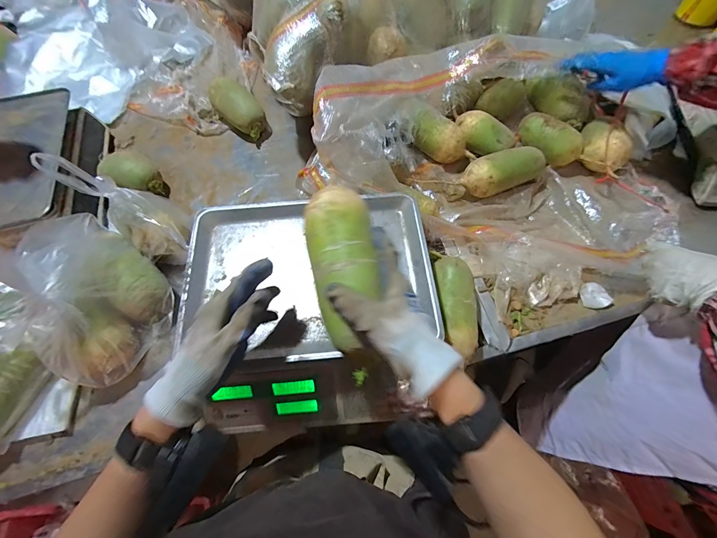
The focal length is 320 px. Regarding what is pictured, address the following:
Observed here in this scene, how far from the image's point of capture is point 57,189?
1.811 ft

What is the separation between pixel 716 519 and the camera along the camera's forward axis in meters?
0.81

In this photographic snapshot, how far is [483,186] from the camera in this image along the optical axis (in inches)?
23.79

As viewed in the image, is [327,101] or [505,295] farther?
[505,295]

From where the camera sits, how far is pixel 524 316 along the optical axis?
0.55 meters

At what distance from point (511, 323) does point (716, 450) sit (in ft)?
0.89

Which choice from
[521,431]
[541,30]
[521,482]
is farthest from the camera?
[541,30]

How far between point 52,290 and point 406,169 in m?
0.60

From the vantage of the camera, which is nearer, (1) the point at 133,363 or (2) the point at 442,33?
(1) the point at 133,363

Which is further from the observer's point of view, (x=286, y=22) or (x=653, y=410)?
(x=286, y=22)

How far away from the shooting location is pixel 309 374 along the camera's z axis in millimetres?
422

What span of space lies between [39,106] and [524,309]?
1.01m

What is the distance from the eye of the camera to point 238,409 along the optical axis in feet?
1.46

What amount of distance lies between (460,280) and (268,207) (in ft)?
1.02

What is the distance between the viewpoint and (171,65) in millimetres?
819

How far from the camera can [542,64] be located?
60.3cm

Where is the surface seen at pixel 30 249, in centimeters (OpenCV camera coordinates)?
(-42.8, -2.6, 42.1)

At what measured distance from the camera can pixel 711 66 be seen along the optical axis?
48.0 cm

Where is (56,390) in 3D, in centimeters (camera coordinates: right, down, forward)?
(-46.5, 18.6, 49.8)

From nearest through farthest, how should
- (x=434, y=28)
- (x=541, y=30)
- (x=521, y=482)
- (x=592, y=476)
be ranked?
(x=521, y=482), (x=434, y=28), (x=541, y=30), (x=592, y=476)

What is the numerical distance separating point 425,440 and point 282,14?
72.0 centimetres

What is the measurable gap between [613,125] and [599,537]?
0.69m

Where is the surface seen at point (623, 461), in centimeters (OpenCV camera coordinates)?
(43.1, 31.4, 52.6)
